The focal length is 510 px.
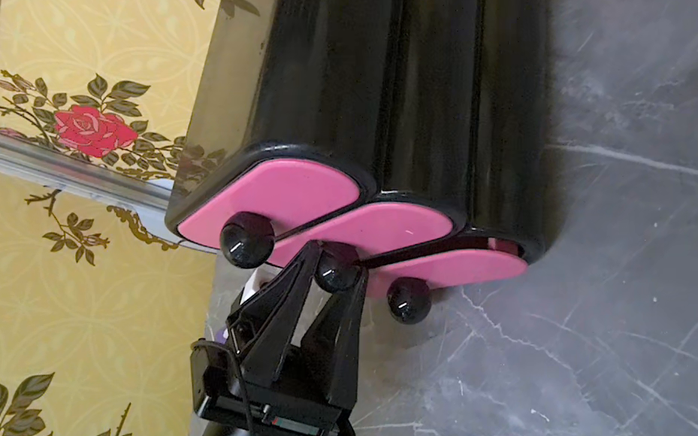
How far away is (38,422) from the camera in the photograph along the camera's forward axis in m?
0.704

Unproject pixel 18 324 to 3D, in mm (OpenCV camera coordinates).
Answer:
(-474, 141, 727)

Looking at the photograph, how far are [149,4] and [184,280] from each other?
0.462 metres

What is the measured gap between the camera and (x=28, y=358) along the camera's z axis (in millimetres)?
721

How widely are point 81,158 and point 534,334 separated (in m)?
0.776

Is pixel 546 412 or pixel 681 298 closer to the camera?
pixel 681 298

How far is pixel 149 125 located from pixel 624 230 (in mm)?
668

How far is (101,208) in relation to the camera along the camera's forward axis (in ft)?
2.785

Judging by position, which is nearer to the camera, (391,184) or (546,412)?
(391,184)

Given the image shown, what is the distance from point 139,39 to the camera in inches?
24.13

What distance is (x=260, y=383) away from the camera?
284 millimetres

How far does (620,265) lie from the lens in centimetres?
26.2

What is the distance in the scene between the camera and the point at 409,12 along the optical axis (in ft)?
0.894

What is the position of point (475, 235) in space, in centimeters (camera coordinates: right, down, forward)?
(6.7, 0.8, 26.7)

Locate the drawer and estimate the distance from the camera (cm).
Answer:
[327,25], 23.5 cm

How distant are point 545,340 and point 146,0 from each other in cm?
52.7

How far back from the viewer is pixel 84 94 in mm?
694

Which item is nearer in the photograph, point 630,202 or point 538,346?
point 630,202
